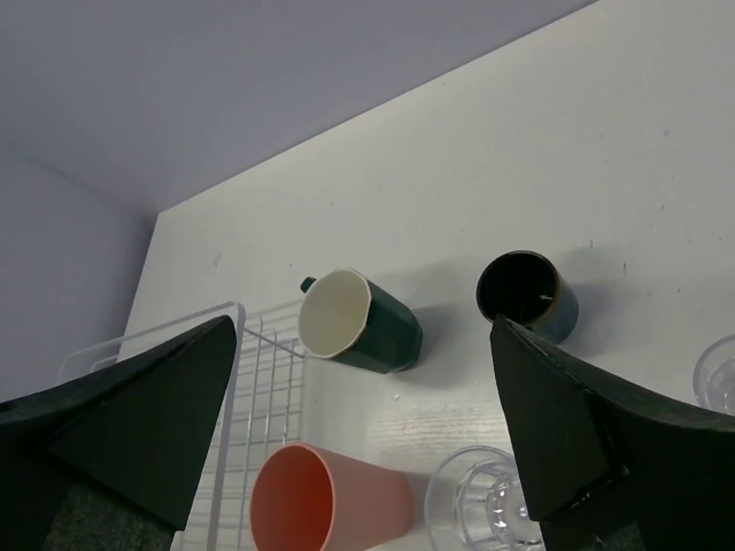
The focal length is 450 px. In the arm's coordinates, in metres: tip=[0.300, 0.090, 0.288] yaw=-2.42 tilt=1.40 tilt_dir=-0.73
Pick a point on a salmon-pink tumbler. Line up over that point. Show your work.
Salmon-pink tumbler: pixel (319, 499)
Spot straight below the gripper: (581, 435)
Error right in the picture: about -0.203 m
Error up in the picture: about -0.043 m
Picture right, in the arm's axes = (cos(yaw), sin(yaw)) = (cos(-2.42), sin(-2.42)) = (-0.751, -0.661)
Picture up, in the arm's axes = (-sin(yaw), cos(yaw)) = (0.661, -0.751)
Move = error right * picture right + error up * picture up = -0.203 * (-0.751, -0.661) + (-0.043) * (0.661, -0.751) = (0.124, 0.166) m
New position = tip + move = (0.300, 0.090) + (0.124, 0.166) = (0.424, 0.256) m
Distance to move = sqrt(0.124^2 + 0.166^2) = 0.207 m
Lined up before moving (within 0.02 m)? 0.207 >= 0.02, so no
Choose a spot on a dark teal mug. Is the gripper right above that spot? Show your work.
Dark teal mug: pixel (342, 324)
Spot straight below the gripper: (581, 435)
Error right in the picture: about -0.176 m
Error up in the picture: about 0.107 m
Picture right, in the arm's axes = (cos(yaw), sin(yaw)) = (cos(-2.42), sin(-2.42)) = (-0.751, -0.661)
Picture up, in the arm's axes = (-sin(yaw), cos(yaw)) = (0.661, -0.751)
Move = error right * picture right + error up * picture up = -0.176 * (-0.751, -0.661) + 0.107 * (0.661, -0.751) = (0.203, 0.036) m
New position = tip + move = (0.300, 0.090) + (0.203, 0.036) = (0.503, 0.126) m
Distance to move = sqrt(0.203^2 + 0.036^2) = 0.206 m
Lined up (within 0.02 m)? 0.206 >= 0.02, so no
